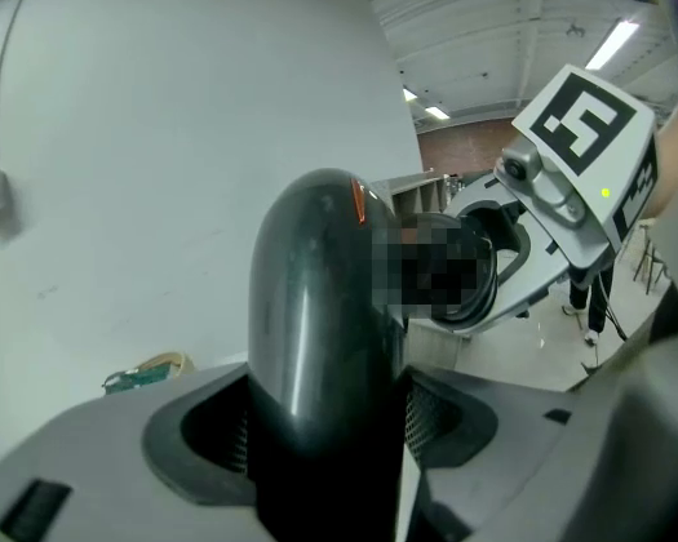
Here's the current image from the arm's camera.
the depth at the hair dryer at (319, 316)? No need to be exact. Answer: Roughly 83 mm.
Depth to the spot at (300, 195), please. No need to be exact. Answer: Roughly 101 mm.
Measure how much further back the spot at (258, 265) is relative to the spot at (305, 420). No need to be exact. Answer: Roughly 22 mm.
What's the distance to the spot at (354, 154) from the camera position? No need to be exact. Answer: Roughly 780 mm.
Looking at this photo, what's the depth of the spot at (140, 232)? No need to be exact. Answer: Roughly 312 mm.
